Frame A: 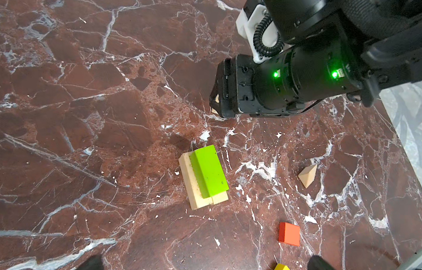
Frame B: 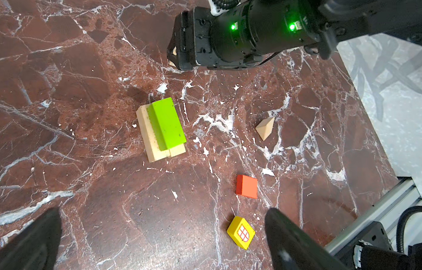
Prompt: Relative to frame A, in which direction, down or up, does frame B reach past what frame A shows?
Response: Down

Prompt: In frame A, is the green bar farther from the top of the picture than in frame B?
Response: Yes

